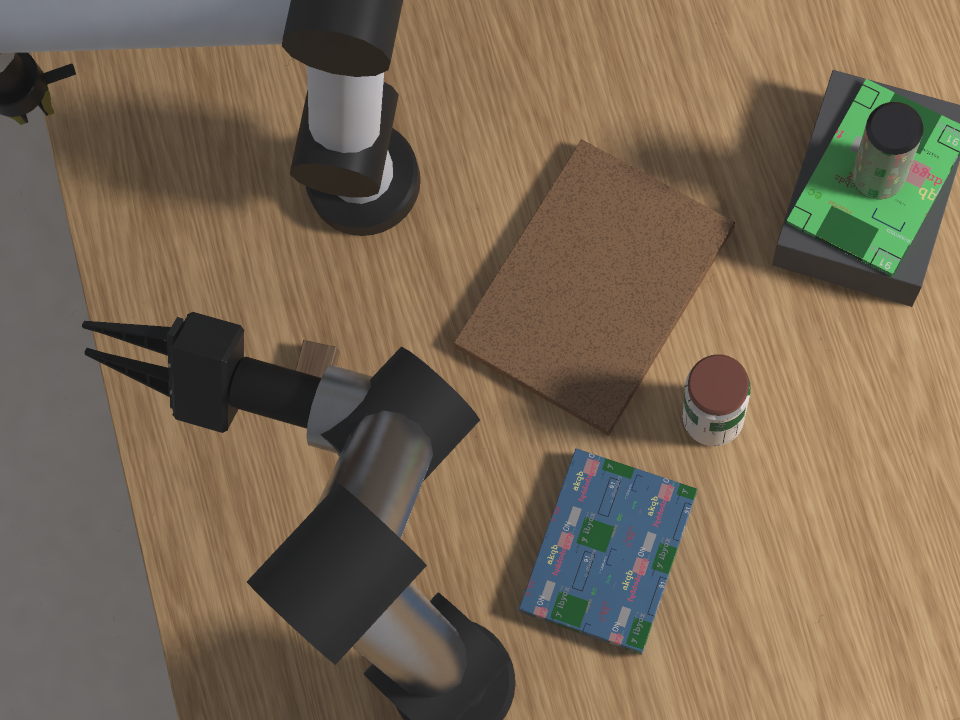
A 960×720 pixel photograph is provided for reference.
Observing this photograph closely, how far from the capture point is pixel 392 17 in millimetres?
1564

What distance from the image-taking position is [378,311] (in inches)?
79.14

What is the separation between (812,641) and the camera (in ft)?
6.187

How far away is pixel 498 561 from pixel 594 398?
0.631ft

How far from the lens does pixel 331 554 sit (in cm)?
139.3

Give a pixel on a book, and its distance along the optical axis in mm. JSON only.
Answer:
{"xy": [862, 215], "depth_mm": 1907}

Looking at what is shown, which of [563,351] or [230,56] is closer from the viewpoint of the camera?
[563,351]

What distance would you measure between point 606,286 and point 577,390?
0.376 feet

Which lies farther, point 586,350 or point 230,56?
point 230,56

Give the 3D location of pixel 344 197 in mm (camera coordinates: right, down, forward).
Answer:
(-142, -170, 1994)

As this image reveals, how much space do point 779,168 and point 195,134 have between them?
0.632 meters

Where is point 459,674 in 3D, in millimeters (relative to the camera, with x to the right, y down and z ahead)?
(-18, 279, 1693)

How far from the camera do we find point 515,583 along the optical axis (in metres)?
1.925

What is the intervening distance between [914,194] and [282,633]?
77.5 cm

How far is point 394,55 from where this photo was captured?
6.833ft

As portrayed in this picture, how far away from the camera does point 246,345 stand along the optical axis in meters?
2.013

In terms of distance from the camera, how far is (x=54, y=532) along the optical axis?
9.436 ft
